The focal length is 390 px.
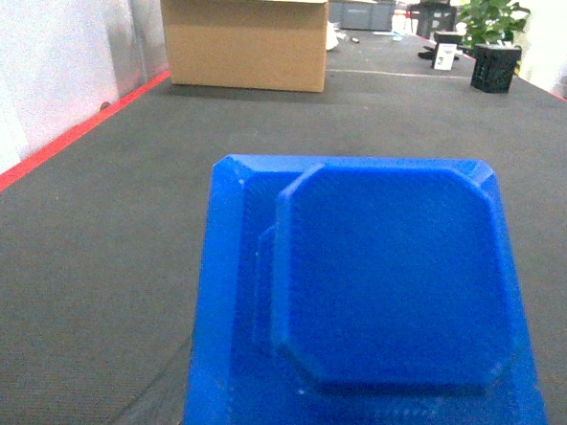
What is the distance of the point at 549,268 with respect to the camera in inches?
17.77

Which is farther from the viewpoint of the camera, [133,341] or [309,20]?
[309,20]

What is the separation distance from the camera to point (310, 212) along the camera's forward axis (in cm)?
6.5

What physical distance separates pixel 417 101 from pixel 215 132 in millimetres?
620

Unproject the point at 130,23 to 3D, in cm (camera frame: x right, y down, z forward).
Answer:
(-43.8, -54.5, 112.7)

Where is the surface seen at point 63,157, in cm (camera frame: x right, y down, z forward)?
(-39.7, -10.0, 71.3)

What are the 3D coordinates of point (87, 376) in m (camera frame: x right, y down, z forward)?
(-0.165, 0.139, 0.329)

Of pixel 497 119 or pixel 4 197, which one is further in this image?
pixel 497 119

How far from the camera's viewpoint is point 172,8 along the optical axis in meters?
1.077

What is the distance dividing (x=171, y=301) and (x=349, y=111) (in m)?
0.757

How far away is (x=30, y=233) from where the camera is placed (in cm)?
50.5

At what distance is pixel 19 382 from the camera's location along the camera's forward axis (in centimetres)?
32.3

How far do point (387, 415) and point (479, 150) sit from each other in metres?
0.849

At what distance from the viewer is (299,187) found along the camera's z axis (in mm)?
65

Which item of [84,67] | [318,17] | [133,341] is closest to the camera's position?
[133,341]

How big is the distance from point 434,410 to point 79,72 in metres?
1.019

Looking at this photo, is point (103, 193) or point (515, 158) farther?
point (515, 158)

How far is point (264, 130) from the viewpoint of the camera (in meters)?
0.861

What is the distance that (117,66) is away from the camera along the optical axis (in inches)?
41.54

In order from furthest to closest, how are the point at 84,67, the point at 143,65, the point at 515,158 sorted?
the point at 143,65, the point at 84,67, the point at 515,158

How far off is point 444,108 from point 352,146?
0.442 metres

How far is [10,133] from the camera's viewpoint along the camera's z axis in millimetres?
690

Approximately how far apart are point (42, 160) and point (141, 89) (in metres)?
0.520
